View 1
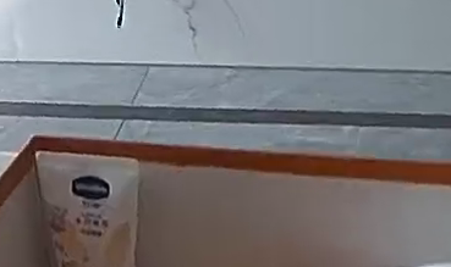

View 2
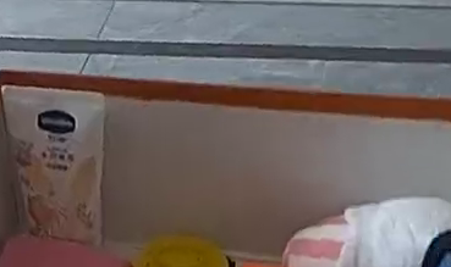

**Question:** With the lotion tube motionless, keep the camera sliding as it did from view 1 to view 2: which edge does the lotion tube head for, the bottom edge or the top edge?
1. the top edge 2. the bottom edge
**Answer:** 1.

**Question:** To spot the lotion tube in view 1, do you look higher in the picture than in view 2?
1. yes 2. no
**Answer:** 2.

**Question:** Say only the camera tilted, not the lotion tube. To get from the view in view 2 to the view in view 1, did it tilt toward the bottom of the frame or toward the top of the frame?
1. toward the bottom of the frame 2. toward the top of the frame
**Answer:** 2.

